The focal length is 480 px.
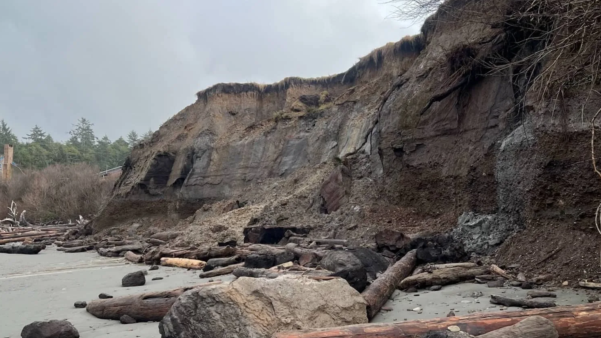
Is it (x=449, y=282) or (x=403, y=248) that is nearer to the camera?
(x=449, y=282)

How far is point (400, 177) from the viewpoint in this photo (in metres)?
13.1

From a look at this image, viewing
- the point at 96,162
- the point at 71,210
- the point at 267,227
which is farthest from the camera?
the point at 96,162

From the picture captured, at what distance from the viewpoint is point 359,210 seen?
13.3 meters

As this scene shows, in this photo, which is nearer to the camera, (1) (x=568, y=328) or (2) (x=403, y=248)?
(1) (x=568, y=328)

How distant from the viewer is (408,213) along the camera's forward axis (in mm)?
12172

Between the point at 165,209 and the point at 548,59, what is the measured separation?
67.1 ft

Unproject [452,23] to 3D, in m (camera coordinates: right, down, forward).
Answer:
(4.34, -4.17, 13.87)

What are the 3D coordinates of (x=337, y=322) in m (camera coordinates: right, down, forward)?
(0.31, 1.30, 4.04)

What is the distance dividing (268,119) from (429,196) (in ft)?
48.5

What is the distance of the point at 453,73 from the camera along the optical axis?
12.2m

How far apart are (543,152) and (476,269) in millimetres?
2665

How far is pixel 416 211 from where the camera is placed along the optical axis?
1209 centimetres

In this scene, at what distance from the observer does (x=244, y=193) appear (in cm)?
2173

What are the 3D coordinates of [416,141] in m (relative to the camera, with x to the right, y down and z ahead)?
(3.10, -0.73, 12.88)

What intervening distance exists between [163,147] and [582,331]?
84.7 feet

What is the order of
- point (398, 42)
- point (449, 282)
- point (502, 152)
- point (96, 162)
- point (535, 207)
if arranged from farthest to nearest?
point (96, 162) > point (398, 42) > point (502, 152) > point (535, 207) > point (449, 282)

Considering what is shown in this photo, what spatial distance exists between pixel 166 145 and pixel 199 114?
9.34 feet

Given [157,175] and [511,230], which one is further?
[157,175]

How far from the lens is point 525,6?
761cm

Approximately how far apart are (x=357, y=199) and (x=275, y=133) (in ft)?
34.5

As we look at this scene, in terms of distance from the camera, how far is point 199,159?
83.4ft

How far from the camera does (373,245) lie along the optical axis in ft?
34.7
